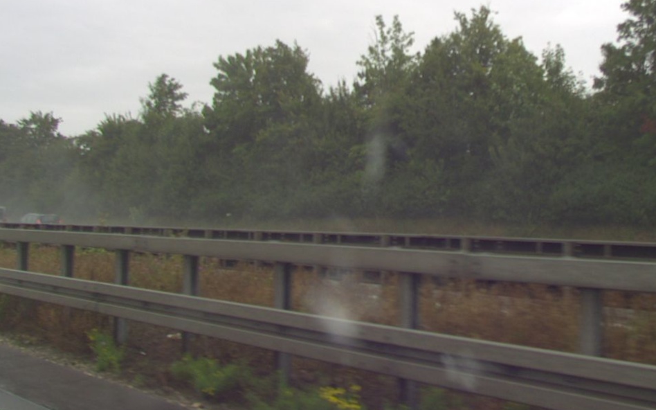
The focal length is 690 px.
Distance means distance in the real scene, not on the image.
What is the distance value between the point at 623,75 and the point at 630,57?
4.81 ft

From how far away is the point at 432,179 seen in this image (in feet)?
113

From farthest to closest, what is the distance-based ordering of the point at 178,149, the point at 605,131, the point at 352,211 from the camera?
the point at 178,149 → the point at 352,211 → the point at 605,131

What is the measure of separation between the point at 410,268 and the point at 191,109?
59916mm

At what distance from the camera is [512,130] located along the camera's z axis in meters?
31.5

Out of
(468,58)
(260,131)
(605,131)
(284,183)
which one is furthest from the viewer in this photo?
(260,131)

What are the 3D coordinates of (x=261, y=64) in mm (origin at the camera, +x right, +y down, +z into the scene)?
(-4583, -9494, 48490)

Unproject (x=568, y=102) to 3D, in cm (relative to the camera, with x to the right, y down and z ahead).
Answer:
(1173, -484, 3276)

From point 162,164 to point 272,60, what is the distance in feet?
45.3

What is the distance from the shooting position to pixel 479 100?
3332cm

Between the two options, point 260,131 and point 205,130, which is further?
point 205,130

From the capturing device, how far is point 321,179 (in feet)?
136

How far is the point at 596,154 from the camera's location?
30445mm

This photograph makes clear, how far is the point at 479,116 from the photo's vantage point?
33.3 meters

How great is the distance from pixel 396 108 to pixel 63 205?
131 feet

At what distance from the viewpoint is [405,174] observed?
36077mm

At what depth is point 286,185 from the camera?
44.3 m

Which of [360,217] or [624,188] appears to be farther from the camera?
[360,217]

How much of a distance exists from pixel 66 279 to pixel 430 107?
29389 mm

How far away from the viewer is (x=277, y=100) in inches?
1837

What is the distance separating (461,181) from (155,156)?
32641 millimetres

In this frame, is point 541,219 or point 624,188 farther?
point 541,219

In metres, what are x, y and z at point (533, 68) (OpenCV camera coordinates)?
(10.35, -6.69, 33.86)
